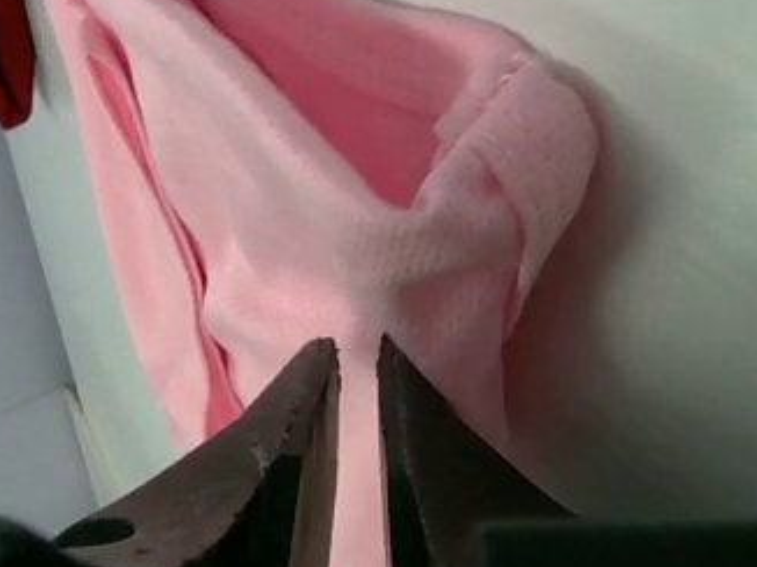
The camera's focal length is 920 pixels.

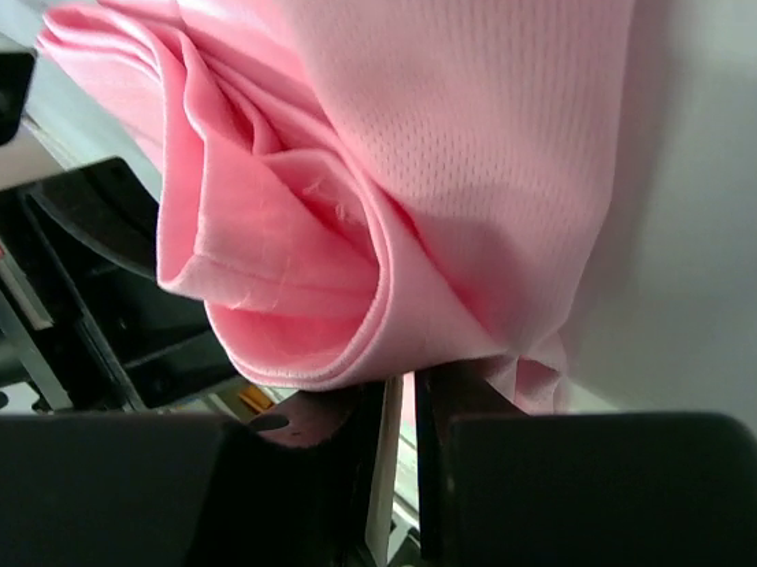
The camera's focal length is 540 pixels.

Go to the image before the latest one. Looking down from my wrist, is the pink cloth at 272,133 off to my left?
Yes
